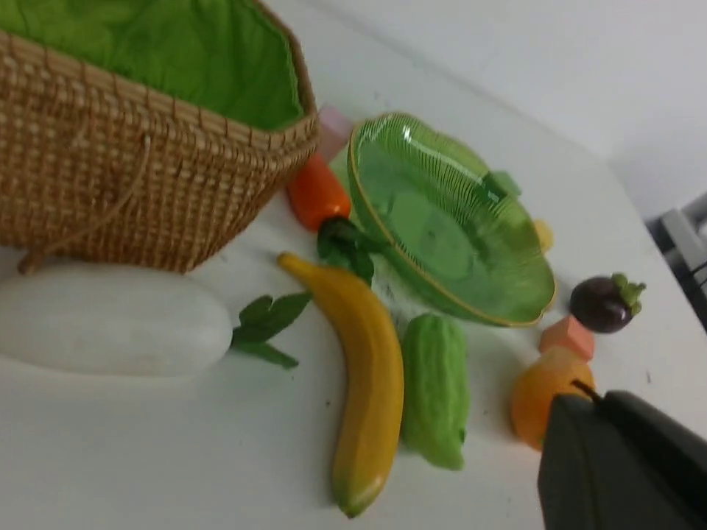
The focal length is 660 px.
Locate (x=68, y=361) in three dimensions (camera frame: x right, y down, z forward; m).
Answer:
(-0.142, 0.048, 0.328)

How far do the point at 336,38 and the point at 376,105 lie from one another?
11.3cm

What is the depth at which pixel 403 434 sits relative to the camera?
0.45m

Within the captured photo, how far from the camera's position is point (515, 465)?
1.762ft

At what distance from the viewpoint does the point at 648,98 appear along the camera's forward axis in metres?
1.03

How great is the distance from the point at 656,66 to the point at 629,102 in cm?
6.7

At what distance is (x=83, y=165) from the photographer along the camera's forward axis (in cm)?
31.0

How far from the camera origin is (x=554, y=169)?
1004mm

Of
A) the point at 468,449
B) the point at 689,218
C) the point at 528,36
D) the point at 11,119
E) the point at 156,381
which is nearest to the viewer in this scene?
the point at 11,119

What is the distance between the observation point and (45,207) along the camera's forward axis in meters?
0.33

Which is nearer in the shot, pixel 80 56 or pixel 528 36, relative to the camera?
pixel 80 56

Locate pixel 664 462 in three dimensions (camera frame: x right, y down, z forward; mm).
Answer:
(43, 28, 94)

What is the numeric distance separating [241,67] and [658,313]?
704mm

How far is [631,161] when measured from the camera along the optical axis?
1148 millimetres

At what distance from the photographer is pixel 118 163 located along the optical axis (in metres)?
0.31

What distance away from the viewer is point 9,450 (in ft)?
1.00

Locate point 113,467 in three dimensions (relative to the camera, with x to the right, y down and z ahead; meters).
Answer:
(-0.121, 0.102, 0.332)

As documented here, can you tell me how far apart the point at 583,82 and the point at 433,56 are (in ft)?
0.79

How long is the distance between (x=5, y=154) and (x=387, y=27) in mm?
634

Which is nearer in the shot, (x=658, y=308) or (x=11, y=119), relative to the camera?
(x=11, y=119)

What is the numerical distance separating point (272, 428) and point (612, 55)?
784mm

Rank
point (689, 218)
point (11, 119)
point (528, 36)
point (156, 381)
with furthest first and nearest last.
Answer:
point (689, 218), point (528, 36), point (156, 381), point (11, 119)

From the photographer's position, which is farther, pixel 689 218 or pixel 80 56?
pixel 689 218
